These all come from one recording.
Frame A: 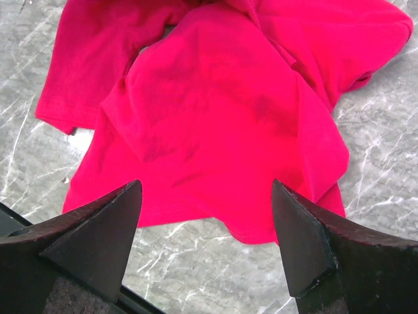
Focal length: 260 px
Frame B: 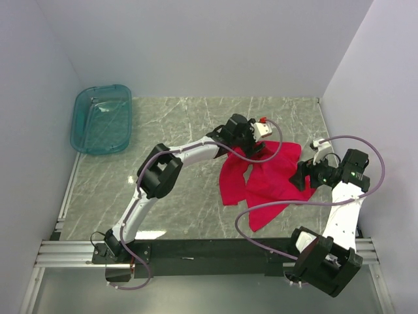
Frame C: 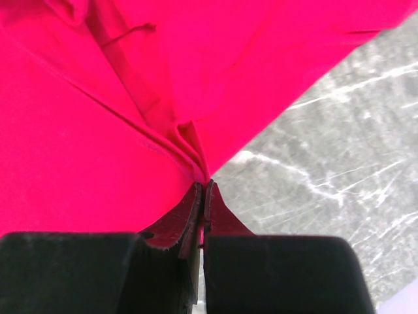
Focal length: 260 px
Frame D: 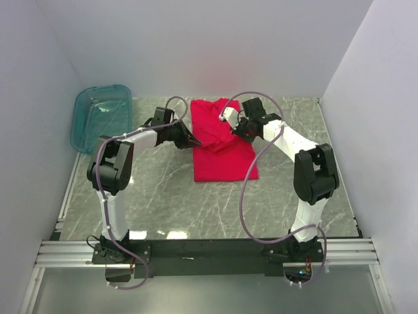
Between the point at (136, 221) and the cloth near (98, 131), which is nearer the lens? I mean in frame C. the cloth near (98, 131)
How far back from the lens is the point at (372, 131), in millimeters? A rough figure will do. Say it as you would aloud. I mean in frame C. two hundred eighty-two millimetres
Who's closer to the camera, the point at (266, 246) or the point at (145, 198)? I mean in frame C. the point at (266, 246)
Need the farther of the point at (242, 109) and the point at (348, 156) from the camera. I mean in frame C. the point at (348, 156)
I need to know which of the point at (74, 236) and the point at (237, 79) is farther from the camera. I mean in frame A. the point at (237, 79)
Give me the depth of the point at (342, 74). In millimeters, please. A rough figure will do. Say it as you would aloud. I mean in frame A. two hundred fifty-one millimetres
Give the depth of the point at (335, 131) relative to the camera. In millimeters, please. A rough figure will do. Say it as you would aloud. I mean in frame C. two hundred sixty-seven millimetres
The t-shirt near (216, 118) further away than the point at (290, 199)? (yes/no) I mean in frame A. yes
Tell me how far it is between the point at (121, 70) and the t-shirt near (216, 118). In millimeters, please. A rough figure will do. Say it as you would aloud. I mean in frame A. one hundred forty-eight millimetres
